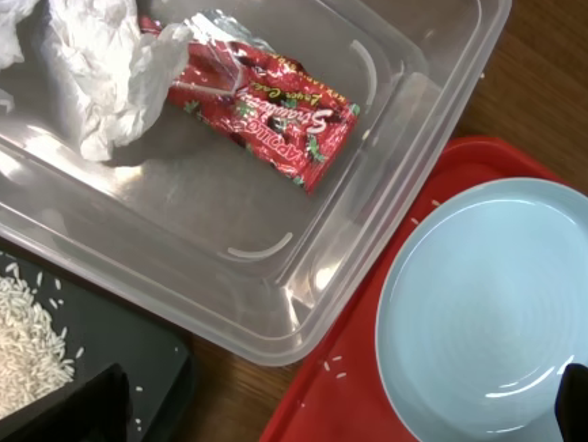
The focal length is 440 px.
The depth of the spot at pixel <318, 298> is 17.5 cm.
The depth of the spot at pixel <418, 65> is 25.9 cm.
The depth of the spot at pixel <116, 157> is 25.9 cm.
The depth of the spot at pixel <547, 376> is 28.0 cm.
